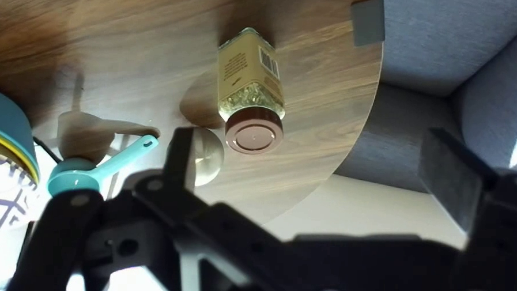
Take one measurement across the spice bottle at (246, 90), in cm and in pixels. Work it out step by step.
Real span ≈ 5.2 cm
Edge pixels: (218, 95), (281, 86)
Span in the image = √((281 - 218)² + (95 - 86)²) = 64 px
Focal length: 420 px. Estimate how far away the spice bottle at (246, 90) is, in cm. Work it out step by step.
Depth = focal length · real span / span in the image = 420 · 5.2 / 64 = 34.1 cm
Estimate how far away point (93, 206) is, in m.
0.104
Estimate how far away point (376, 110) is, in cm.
135.9
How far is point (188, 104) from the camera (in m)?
0.446
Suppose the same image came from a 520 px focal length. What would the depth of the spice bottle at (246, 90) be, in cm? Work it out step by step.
Depth = focal length · real span / span in the image = 520 · 5.2 / 64 = 42.2 cm
